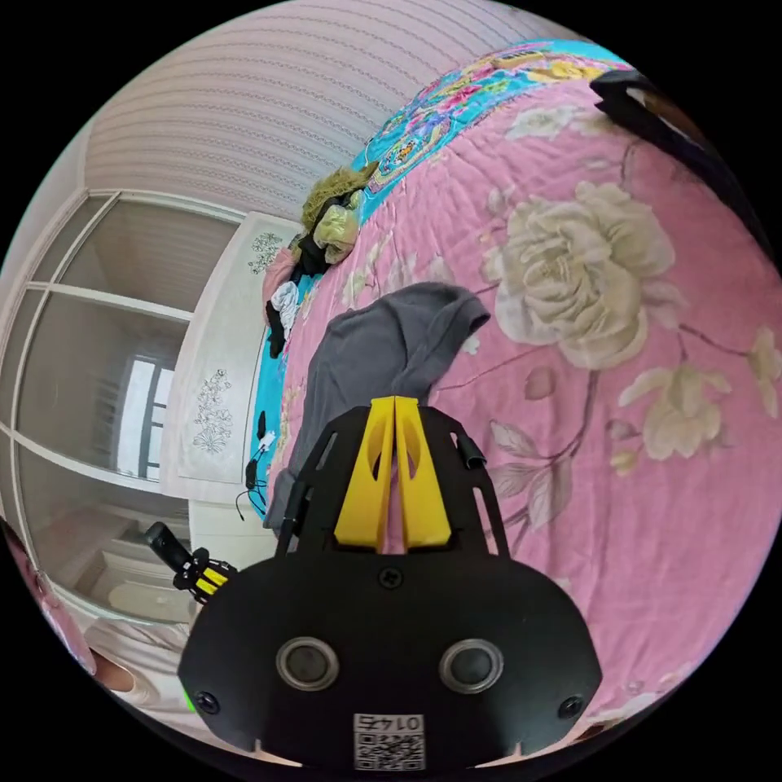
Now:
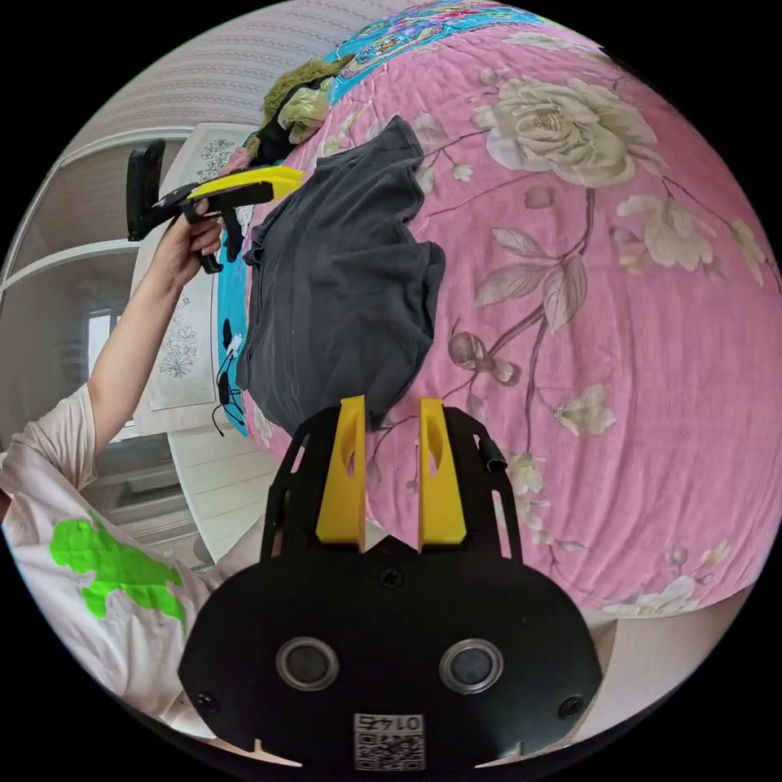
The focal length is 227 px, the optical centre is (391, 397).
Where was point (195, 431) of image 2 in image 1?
[217, 505]
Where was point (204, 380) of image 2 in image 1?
[234, 461]
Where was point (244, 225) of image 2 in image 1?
[287, 329]
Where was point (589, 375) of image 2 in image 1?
[560, 569]
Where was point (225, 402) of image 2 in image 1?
[250, 489]
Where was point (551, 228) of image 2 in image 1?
[547, 424]
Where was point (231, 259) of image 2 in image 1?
[273, 355]
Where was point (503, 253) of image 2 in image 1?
[498, 452]
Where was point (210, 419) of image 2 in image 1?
[233, 500]
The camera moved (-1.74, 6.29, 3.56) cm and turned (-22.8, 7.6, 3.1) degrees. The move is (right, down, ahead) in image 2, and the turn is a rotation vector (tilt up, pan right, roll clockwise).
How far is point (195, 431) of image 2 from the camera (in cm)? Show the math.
Same point in image 1: (217, 505)
Lens distortion: too large to triangulate
Depth: about 76.3 cm
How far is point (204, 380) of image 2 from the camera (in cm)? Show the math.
Same point in image 1: (234, 461)
Lens distortion: too large to triangulate
Depth: about 73.7 cm
